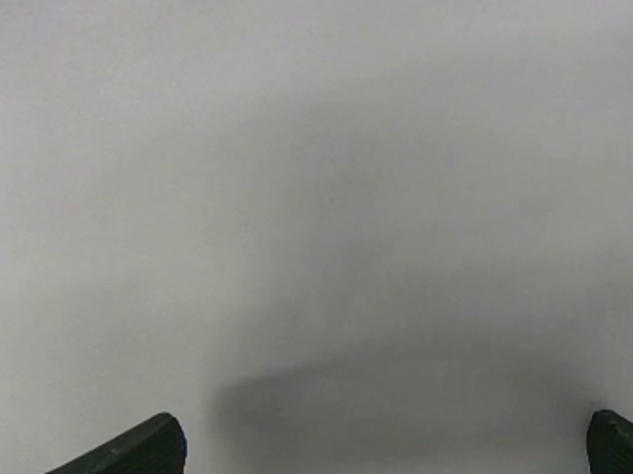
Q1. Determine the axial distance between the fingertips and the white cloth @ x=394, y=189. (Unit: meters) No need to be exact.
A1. Approx. 0.04 meters.

